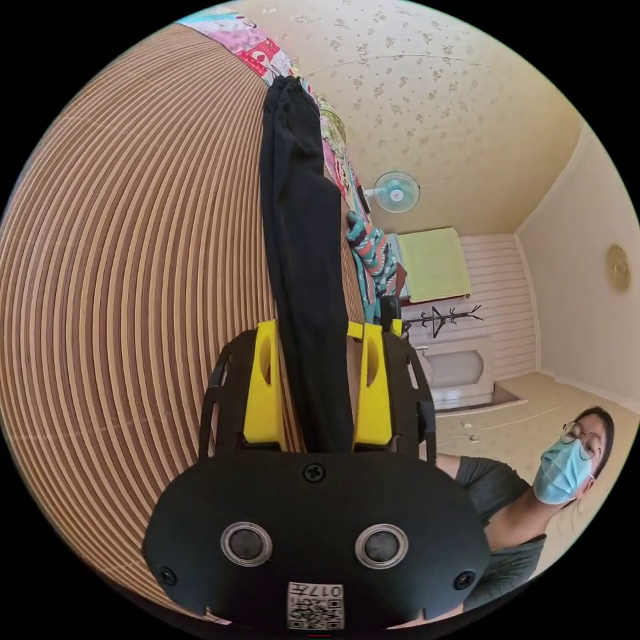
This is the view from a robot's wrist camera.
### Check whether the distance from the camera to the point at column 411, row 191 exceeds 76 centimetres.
yes

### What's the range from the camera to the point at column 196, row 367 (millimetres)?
around 106 millimetres

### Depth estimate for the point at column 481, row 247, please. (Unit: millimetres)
around 2145 millimetres

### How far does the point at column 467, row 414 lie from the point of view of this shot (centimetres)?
around 155.9 centimetres

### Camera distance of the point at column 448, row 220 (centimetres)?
around 188.5 centimetres

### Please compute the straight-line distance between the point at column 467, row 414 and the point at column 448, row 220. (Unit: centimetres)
around 235.5 centimetres

